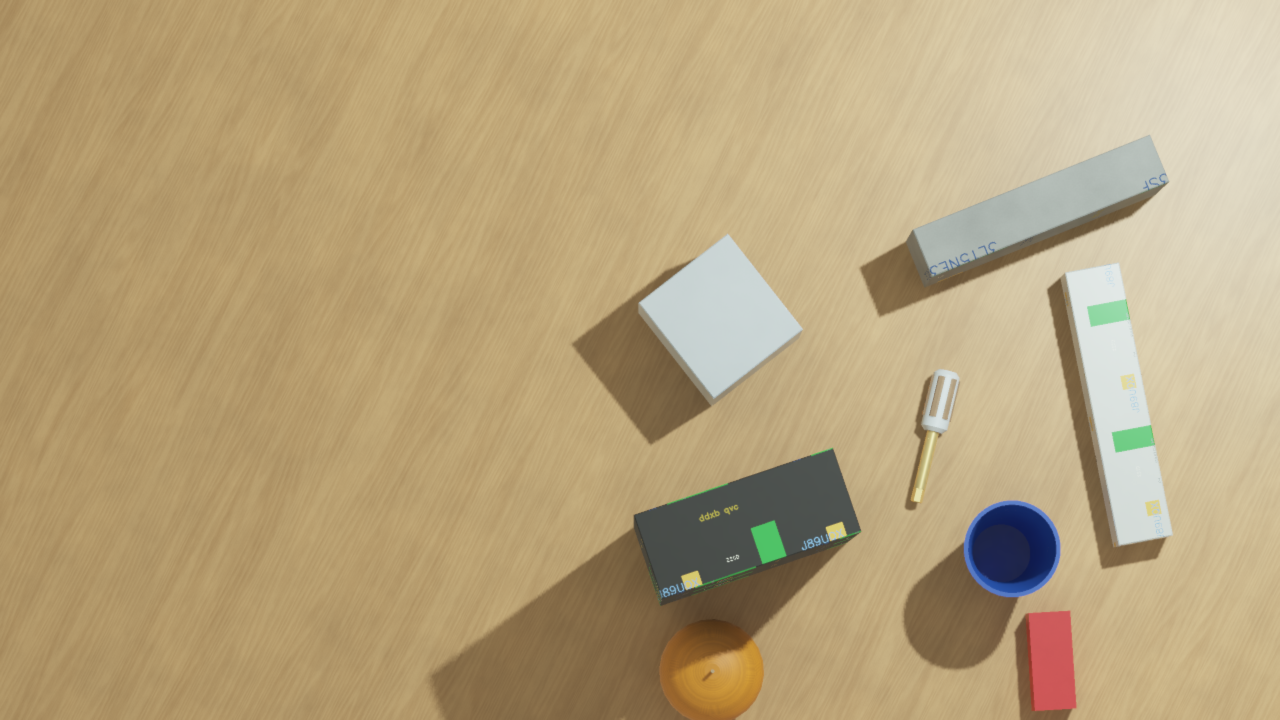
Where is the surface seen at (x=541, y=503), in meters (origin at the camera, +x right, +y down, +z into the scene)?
(-0.072, 0.105, 3.327)

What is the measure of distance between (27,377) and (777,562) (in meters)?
0.579

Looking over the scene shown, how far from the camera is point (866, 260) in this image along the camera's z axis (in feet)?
10.961

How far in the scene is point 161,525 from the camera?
332.6 cm

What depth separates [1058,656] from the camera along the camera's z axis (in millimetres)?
3292

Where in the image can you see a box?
(746, 526)

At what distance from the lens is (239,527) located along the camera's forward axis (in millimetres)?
3326

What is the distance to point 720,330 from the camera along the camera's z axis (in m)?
3.254

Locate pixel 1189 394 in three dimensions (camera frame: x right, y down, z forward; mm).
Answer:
(403, 25, 3334)

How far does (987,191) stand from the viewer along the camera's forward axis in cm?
334.5

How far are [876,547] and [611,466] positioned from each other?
202 millimetres

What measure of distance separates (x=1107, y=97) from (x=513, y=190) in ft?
1.452

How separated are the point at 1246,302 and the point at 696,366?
41.6cm

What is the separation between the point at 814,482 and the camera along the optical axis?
10.215ft

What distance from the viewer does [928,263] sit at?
325.5 centimetres
